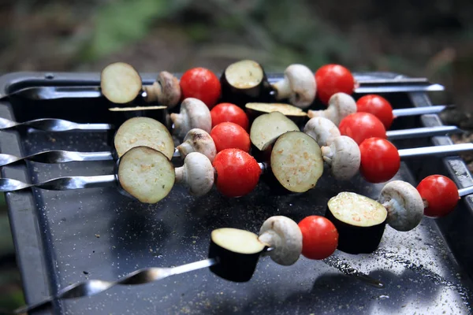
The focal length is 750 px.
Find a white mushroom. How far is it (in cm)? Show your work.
Pixel: (402, 205)
Opposite edges: (392, 181), (412, 228)
Apparent size = sqrt((412 - 392)^2 + (228 - 181)^2) = 51 px
Real size ≈ 4.1 cm
Distance from the camera = focal length * real size / apparent size = 750 * 4.1 / 51 = 60.3 cm
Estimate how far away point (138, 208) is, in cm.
61.5
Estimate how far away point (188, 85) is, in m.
0.70
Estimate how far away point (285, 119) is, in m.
0.66
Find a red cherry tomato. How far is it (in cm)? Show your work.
Pixel: (236, 172)
Opposite edges: (225, 149), (246, 194)
Apparent size = sqrt((246 - 225)^2 + (194 - 149)^2) = 50 px
Real size ≈ 4.0 cm
Distance from the camera = focal length * real size / apparent size = 750 * 4.0 / 50 = 60.0 cm
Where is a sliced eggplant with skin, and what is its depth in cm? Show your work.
Pixel: (357, 222)
Opposite edges: (339, 194), (374, 250)
Apparent size = sqrt((374 - 339)^2 + (250 - 194)^2) = 66 px
Real size ≈ 5.2 cm
Distance from the camera = focal length * real size / apparent size = 750 * 5.2 / 66 = 59.1 cm
